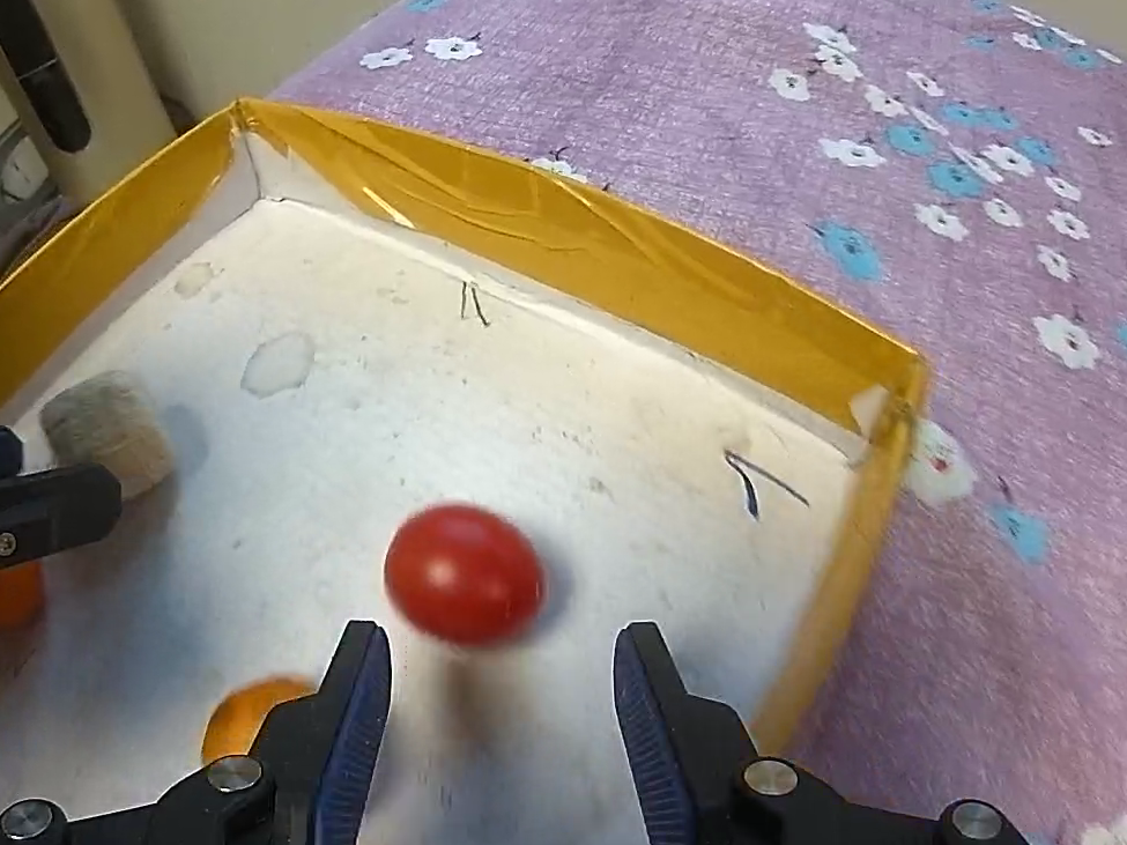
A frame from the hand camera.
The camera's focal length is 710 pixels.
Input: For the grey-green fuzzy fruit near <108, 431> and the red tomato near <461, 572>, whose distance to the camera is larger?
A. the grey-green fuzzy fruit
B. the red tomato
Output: A
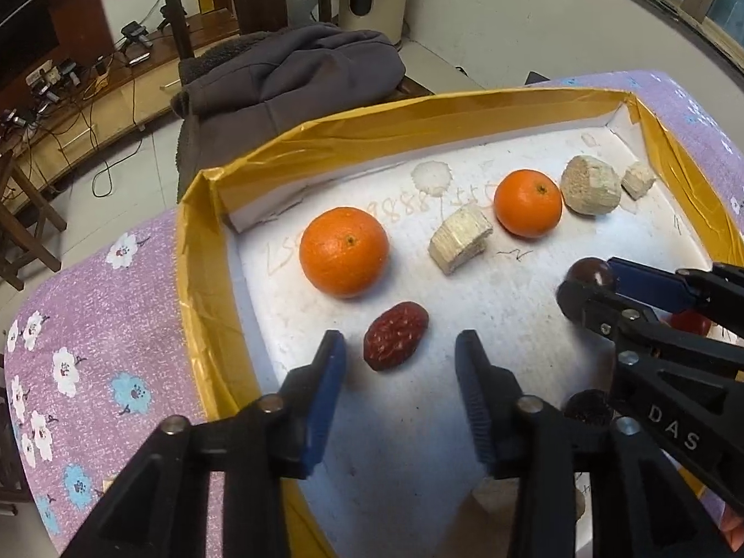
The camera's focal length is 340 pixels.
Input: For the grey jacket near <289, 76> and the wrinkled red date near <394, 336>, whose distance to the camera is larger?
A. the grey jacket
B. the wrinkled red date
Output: A
